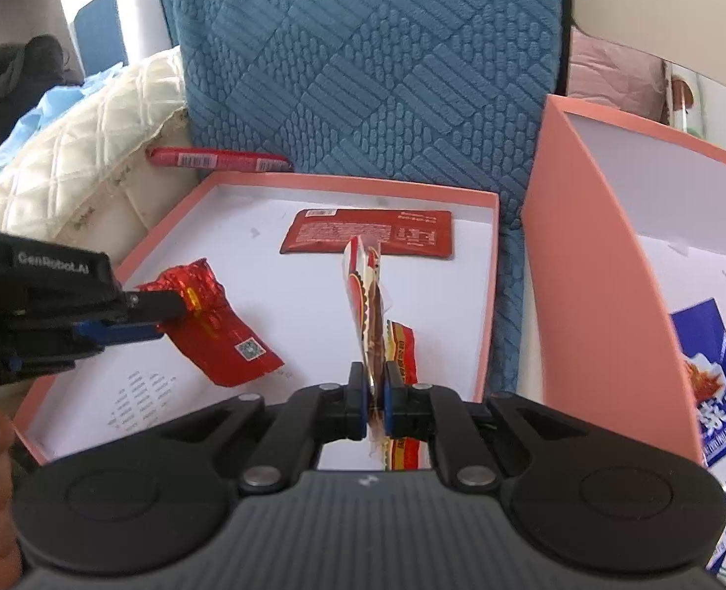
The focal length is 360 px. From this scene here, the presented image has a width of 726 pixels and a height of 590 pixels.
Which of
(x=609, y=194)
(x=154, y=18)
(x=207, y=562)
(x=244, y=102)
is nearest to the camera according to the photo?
(x=207, y=562)

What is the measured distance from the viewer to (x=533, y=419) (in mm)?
78

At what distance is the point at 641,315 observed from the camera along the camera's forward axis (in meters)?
0.105

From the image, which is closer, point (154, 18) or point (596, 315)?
point (596, 315)

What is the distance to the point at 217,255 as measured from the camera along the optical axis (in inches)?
12.89

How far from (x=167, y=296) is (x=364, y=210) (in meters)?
0.203

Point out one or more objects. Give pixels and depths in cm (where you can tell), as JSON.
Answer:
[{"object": "clear snack pouch", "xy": [366, 302]}, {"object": "flat red sachet", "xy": [418, 234], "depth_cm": 31.0}, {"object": "shallow pink box", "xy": [344, 182], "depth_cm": 34.3}, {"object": "red stick snack", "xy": [218, 159], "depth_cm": 33.4}]

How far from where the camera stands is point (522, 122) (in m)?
0.246

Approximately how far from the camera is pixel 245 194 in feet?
1.261

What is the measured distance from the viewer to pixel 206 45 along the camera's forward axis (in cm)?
27.8

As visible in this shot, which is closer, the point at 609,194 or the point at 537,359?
the point at 609,194

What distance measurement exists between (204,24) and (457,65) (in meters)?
0.251

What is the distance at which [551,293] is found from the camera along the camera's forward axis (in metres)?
0.213

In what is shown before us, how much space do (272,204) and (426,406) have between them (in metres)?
0.326

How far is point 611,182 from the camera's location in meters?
0.247

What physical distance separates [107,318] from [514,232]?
1.030 feet

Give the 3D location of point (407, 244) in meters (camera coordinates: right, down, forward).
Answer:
(0.038, -0.043, 0.303)

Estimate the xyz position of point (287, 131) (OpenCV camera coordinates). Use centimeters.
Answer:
(-7.9, -16.9, 34.4)
